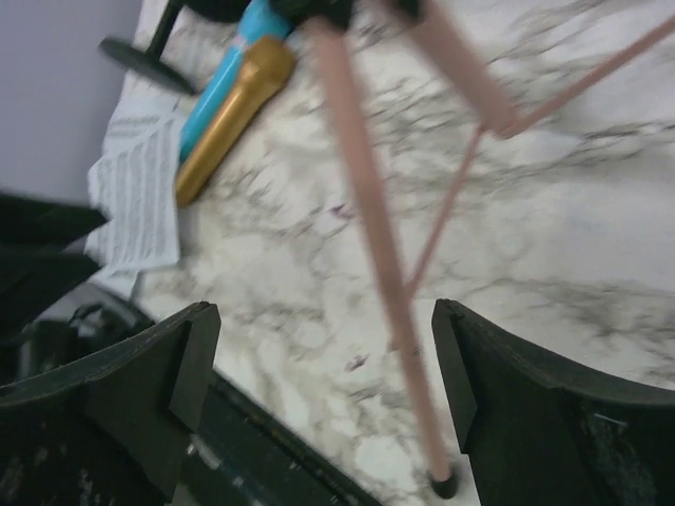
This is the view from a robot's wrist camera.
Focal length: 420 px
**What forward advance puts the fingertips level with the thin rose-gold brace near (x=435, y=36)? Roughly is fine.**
9 cm

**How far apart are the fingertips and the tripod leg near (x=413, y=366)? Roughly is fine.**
8 cm

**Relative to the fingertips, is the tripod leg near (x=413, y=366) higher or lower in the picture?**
lower

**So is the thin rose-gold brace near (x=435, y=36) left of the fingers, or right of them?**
right

